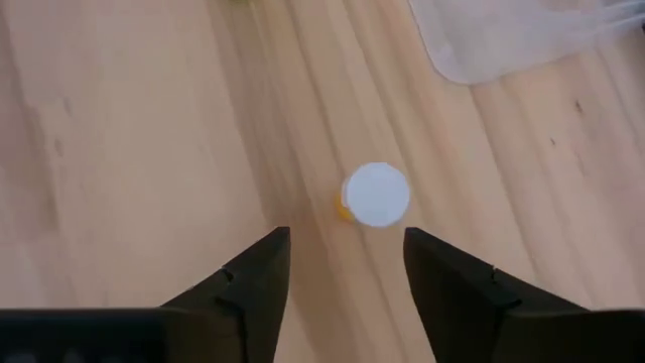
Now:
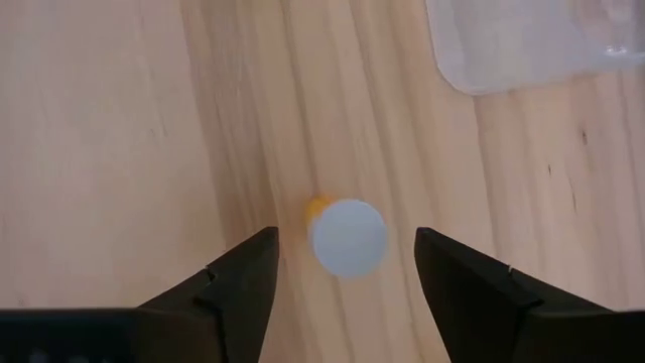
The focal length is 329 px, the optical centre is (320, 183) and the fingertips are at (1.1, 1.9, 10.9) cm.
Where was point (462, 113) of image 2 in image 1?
[460, 101]
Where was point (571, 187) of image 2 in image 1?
[577, 156]
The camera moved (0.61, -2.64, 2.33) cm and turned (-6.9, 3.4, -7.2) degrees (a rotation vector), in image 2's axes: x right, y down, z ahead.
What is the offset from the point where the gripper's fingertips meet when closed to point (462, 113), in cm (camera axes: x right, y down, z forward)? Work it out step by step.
Same point in image 1: (460, 101)
Lens distortion: small
With the camera's turn undone = (460, 101) rotated by (6.9, -3.4, 7.2) degrees = (454, 78)
Shift in y = 78 − 113 = -35 px
Pixels from centre = 78 − 183 = -105 px
Depth = (focal length × move down − pixels from centre × move ahead) / shift = (329 × (-2.64) − (-105) × 2.33) / (-35) = (-868.56 − (-244.65)) / (-35) = -623.91 / (-35) = 17.8 cm
Right of the camera = (x − centre x) × depth / focal length = (462 − 320) × 17.8 / 329 = 7.7 cm
Down from the camera = (y − centre y) × depth / focal length = (113 − 183) × 17.8 / 329 = -3.8 cm
From the fingertips = (right, down, depth) − fingertips = (7.7, -3.8, 17.8) − (1.1, 1.9, 10.9) = (6.6, -5.7, 6.9) cm
Between the fingers? no
